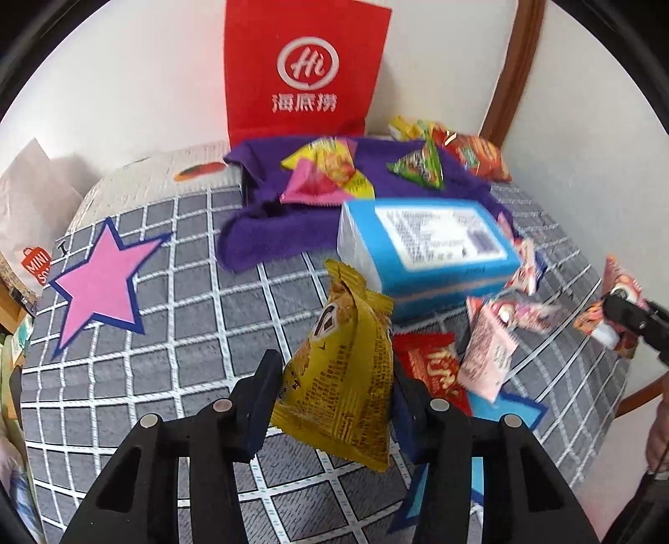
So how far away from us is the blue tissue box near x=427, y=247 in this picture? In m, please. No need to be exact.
0.18m
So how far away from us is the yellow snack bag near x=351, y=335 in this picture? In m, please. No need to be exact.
0.09m
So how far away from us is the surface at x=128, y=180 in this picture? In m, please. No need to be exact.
0.30m
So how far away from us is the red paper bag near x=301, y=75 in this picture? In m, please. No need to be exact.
0.26m
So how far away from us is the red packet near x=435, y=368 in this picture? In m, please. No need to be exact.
0.16m
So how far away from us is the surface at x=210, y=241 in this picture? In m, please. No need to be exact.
0.23m
